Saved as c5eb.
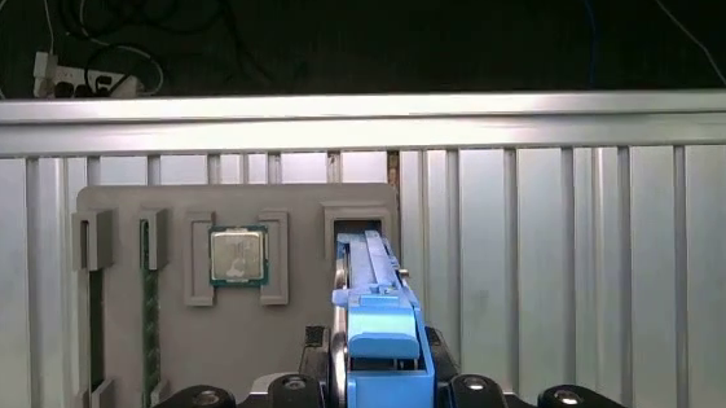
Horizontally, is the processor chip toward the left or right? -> Left
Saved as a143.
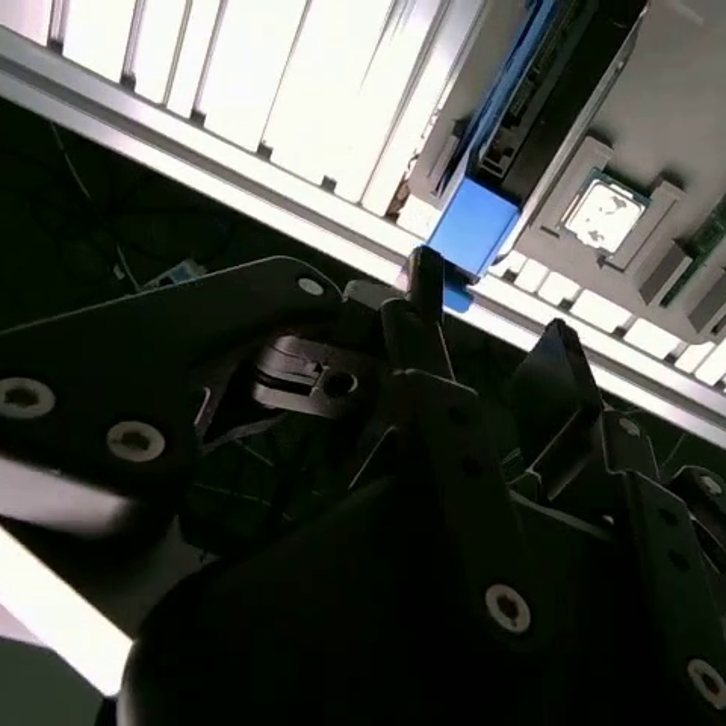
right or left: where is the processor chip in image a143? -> Right
